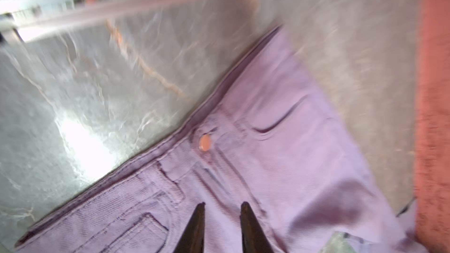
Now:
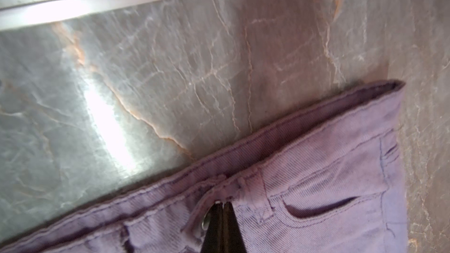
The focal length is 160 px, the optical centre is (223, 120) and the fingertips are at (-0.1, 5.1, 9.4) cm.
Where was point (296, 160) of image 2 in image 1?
[240, 93]
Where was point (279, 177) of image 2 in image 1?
[235, 106]
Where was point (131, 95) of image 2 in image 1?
[148, 60]
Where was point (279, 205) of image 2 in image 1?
[247, 127]
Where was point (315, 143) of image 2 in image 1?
[246, 79]
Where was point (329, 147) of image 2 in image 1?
[255, 78]
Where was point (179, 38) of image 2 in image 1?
[172, 27]
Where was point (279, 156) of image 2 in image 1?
[228, 94]
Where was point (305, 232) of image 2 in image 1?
[272, 141]
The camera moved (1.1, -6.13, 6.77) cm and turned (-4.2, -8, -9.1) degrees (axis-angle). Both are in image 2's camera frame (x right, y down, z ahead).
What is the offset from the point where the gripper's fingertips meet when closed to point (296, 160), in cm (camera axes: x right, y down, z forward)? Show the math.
In image 1: (240, 93)
Lens distortion: small
With the camera's turn undone = (240, 93) rotated by (4.2, 8, 9.1) degrees = (269, 85)
Parallax in y = 85 - 160 = -75 px
Pixels from centre = 85 - 120 = -35 px
Depth = (focal length · move down - pixels from centre · move ahead) / parallax = (160 · (-6.13) - (-35) · 6.77) / (-75) = (-980.8 - (-236.95)) / (-75) = -743.85 / (-75) = 9.9 cm
Right of the camera ≈ 4.6 cm
Down from the camera ≈ 2.3 cm
From the fingertips = (right, down, depth) - fingertips = (4.6, 2.3, 9.9) - (-0.1, 5.1, 9.4) = (4.7, -2.8, 0.5) cm
Between the fingers? no
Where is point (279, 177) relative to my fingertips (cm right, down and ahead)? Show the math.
In image 1: (235, 106)
Lens distortion: small
With the camera's turn undone = (235, 106) rotated by (4.2, 8, 9.1) degrees = (261, 98)
Parallax in y = 98 - 177 = -79 px
Pixels from centre = 98 - 120 = -22 px
Depth = (focal length · move down - pixels from centre · move ahead) / parallax = (160 · (-6.13) - (-22) · 6.77) / (-79) = (-980.8 - (-148.94)) / (-79) = -831.86 / (-79) = 10.5 cm
Right of the camera ≈ 3.7 cm
Down from the camera ≈ 3.5 cm
From the fingertips = (right, down, depth) - fingertips = (3.7, 3.5, 10.5) - (-0.1, 5.1, 9.4) = (3.8, -1.6, 1.1) cm
Between the fingers? no
